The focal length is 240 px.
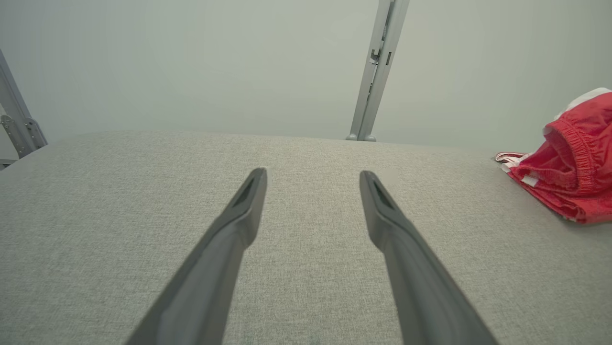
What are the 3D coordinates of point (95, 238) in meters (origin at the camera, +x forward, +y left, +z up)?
(0.200, 0.190, -0.066)

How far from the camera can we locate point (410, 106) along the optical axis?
0.709 metres

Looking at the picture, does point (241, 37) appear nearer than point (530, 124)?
Yes

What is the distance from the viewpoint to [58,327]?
0.142 m

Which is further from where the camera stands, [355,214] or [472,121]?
[472,121]

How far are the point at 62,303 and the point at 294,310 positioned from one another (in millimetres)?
169

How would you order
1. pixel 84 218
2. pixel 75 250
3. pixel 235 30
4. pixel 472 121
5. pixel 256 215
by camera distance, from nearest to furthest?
pixel 256 215, pixel 75 250, pixel 84 218, pixel 235 30, pixel 472 121

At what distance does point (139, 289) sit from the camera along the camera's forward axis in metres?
0.170

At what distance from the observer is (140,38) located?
54.1cm

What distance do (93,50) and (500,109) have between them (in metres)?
1.179

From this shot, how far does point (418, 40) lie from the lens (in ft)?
1.996

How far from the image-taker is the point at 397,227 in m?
0.075

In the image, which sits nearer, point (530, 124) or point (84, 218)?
point (84, 218)

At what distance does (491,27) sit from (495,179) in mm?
507

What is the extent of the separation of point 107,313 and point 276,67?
586 mm

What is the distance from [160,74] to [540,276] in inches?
31.27

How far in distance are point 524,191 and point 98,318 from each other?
520 mm

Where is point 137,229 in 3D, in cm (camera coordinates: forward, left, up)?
(21.2, 15.9, -6.0)

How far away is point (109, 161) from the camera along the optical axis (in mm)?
296

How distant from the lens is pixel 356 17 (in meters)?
0.567

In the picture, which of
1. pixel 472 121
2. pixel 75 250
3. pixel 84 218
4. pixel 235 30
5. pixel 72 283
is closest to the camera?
pixel 72 283

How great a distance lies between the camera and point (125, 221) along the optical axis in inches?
8.59

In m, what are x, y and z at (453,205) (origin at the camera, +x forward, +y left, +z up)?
(0.289, -0.184, -0.051)
